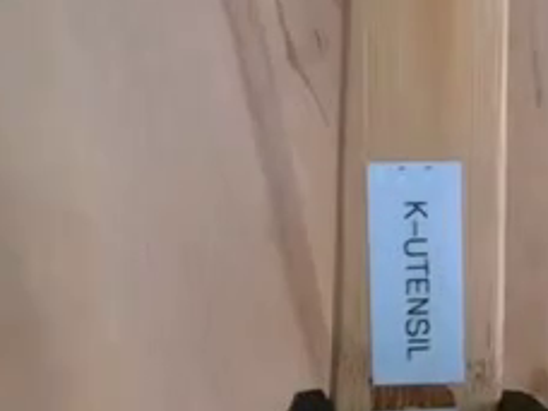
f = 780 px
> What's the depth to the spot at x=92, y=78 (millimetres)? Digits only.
168
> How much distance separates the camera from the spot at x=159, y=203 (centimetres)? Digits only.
16.5
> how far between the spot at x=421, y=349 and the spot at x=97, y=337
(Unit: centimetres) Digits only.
8.7
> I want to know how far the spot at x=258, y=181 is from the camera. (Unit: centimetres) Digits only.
16.4
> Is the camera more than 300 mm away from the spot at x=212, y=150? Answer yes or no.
No
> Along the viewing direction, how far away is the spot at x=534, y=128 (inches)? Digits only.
6.4
